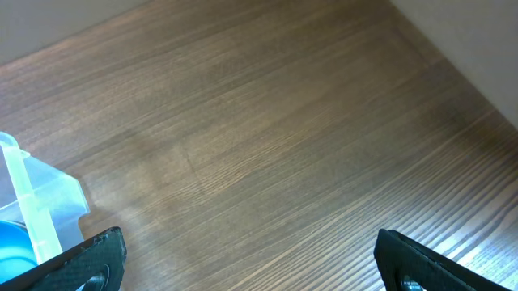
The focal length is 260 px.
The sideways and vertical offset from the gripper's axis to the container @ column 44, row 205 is 0.220 m to the left and 0.097 m down.
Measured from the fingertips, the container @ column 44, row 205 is 0.280 m away.
